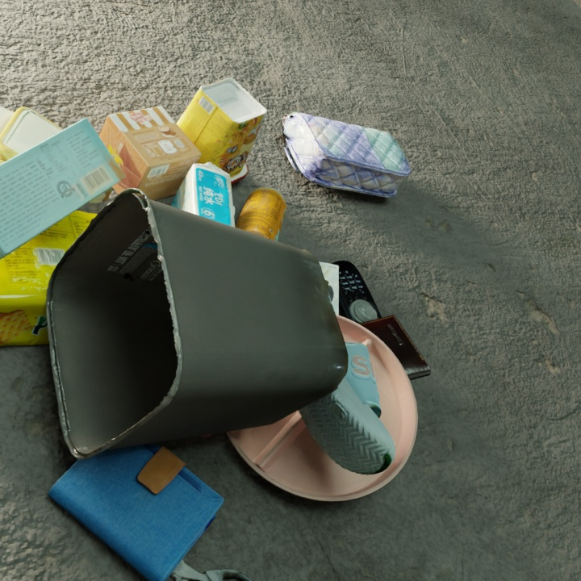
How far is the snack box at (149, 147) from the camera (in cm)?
96.5
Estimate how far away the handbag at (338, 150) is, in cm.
118.3
